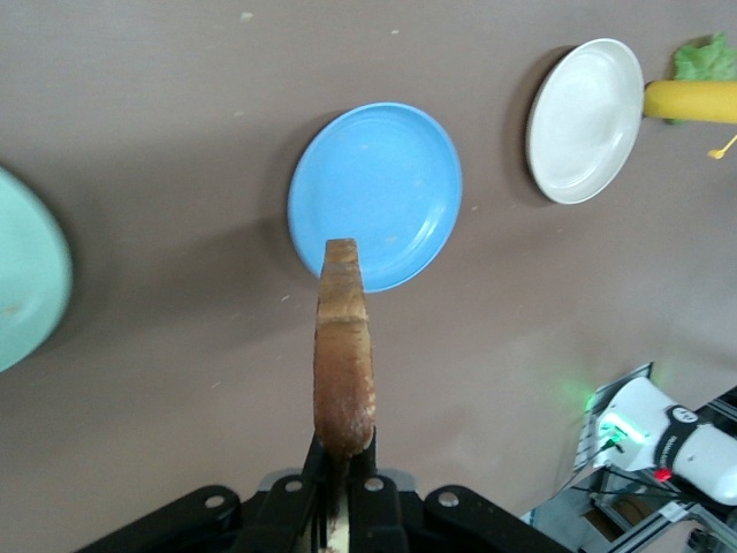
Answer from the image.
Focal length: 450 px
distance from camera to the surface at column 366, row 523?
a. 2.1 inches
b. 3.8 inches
b
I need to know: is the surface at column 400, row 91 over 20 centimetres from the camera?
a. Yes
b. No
a
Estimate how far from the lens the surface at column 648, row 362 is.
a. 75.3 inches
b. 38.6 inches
b
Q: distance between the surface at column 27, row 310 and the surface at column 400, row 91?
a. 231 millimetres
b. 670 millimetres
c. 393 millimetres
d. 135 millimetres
c
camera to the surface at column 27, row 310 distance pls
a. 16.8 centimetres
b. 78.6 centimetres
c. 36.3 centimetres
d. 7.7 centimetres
c
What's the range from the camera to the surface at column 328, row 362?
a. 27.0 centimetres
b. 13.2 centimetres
b
